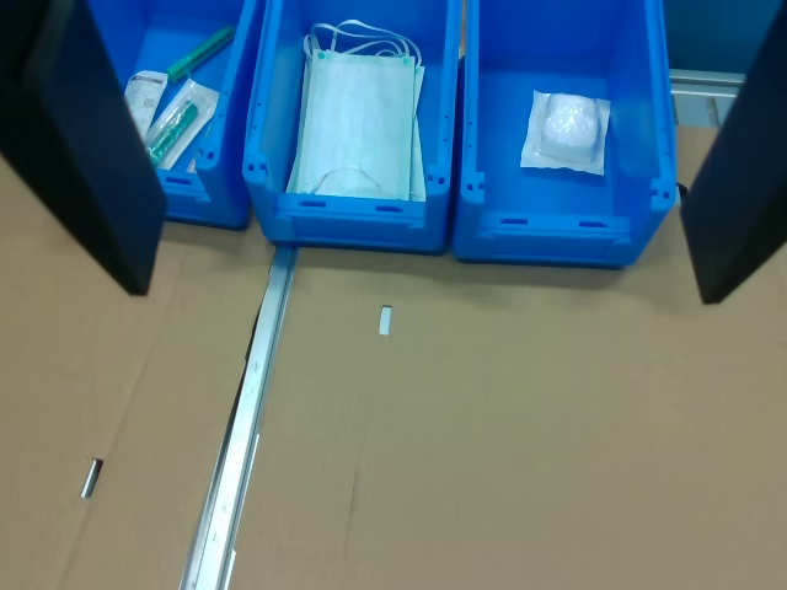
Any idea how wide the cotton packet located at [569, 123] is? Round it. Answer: 0.07 meters
